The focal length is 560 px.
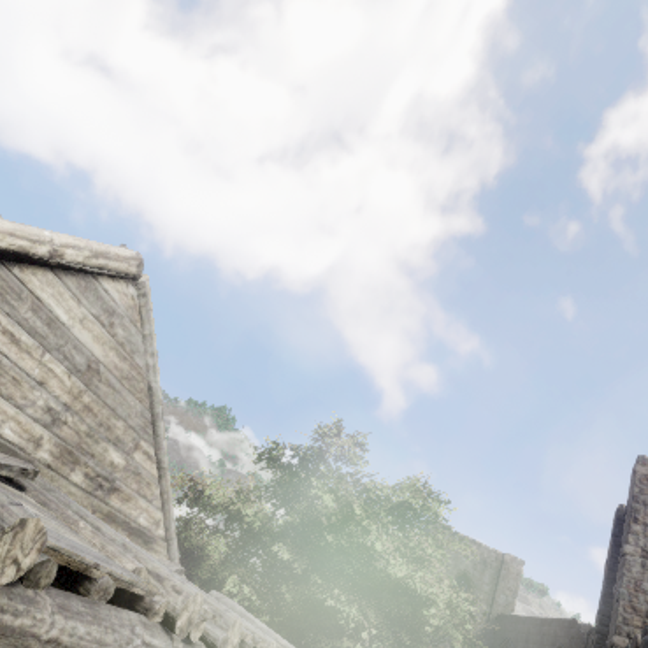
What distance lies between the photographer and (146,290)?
25.4 ft

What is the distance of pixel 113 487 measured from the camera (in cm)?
770

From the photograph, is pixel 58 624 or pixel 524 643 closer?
pixel 58 624

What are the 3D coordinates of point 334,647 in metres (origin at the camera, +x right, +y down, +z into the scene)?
(0.28, 8.82, 14.31)

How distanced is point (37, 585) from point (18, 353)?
318 centimetres

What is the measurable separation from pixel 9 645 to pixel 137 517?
17.0 ft

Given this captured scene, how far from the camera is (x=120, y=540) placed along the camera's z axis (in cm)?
554

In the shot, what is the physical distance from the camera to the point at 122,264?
23.7 feet

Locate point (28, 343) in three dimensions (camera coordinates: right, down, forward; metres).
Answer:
(-3.24, 0.26, 6.21)

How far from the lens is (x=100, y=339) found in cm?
716

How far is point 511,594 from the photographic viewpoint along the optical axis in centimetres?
3034

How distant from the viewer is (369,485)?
51.2 feet

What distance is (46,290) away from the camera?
20.8ft

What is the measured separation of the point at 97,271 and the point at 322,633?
13.1 meters

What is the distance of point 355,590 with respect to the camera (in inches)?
600

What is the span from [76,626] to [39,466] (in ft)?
10.5

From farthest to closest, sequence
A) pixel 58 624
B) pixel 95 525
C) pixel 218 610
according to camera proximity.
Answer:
1. pixel 218 610
2. pixel 95 525
3. pixel 58 624

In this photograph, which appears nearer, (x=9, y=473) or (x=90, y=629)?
(x=90, y=629)

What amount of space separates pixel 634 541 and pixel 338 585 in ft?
30.0

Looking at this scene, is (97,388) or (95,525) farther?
(97,388)

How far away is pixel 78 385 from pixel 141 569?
9.11 ft

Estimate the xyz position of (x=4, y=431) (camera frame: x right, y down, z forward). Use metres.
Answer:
(-3.48, 1.20, 6.05)

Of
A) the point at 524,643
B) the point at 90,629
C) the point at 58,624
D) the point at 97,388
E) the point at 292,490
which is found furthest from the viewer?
the point at 524,643
